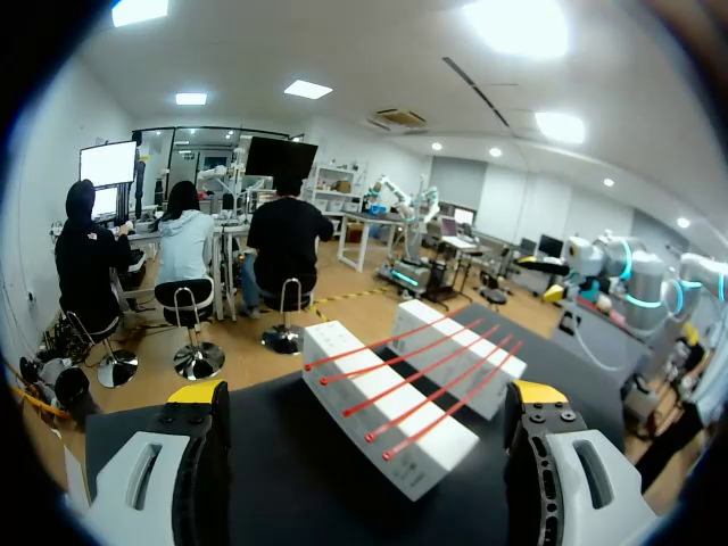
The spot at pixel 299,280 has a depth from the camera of 1.35m.
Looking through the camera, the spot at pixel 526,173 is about 3.79m away.
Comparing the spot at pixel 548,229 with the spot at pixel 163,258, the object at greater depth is the spot at pixel 548,229.
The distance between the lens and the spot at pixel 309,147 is 1.88m.
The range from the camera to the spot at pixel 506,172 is 4.15m.
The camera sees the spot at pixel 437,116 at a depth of 3.07m.
